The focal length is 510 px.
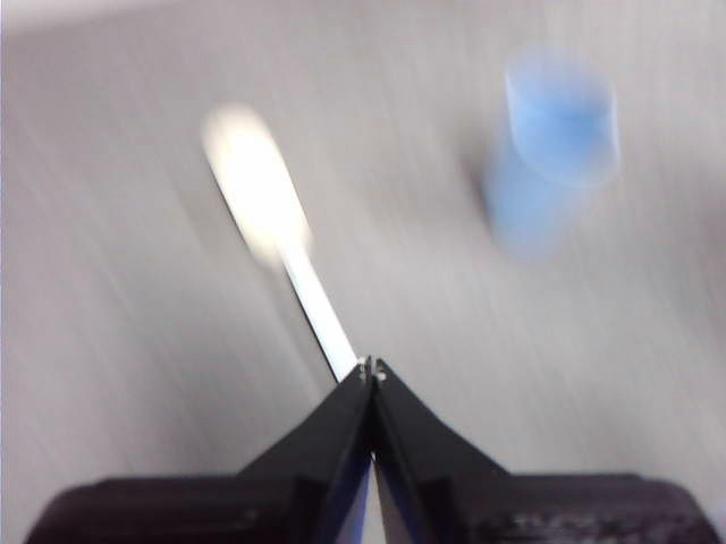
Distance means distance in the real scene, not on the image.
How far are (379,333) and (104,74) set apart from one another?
0.40 metres

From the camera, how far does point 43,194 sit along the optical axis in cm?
44.2

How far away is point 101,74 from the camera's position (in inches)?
20.94

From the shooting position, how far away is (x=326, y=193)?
47.5cm

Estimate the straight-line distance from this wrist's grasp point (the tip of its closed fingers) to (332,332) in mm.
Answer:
249

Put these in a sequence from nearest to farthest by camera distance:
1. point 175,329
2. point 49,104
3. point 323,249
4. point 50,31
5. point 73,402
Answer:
point 73,402 → point 175,329 → point 323,249 → point 49,104 → point 50,31

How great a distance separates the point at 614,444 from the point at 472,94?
0.39 metres

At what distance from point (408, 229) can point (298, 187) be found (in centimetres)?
11.0

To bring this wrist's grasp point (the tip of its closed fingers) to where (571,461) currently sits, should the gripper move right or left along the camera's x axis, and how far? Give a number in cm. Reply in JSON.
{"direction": "right", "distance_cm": 13.4}

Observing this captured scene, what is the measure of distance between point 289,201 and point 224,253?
0.229 ft

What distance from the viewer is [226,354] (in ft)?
1.22

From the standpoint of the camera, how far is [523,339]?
403 mm

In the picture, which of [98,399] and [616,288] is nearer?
[98,399]

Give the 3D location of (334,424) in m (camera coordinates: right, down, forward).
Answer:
(-0.007, 0.028, 0.095)

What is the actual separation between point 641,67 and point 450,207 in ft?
1.20

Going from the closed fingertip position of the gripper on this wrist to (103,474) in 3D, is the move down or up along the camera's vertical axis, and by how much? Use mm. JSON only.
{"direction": "down", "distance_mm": 94}

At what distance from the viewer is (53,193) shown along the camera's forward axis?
44.4cm

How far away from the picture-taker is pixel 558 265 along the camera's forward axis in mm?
449

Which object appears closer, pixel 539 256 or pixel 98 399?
pixel 98 399

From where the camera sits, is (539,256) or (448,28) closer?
(539,256)

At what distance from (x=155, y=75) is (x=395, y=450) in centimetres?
56.0

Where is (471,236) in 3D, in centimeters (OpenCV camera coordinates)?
(8.9, -3.3, 46.0)

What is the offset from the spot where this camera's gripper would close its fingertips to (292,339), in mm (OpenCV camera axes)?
(-60, 20, 261)

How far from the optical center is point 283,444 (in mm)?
89

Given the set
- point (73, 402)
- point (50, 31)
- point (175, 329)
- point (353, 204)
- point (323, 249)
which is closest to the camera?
point (73, 402)

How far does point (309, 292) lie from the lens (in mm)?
382

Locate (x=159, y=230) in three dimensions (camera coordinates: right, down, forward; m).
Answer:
(-0.177, -0.035, 0.431)
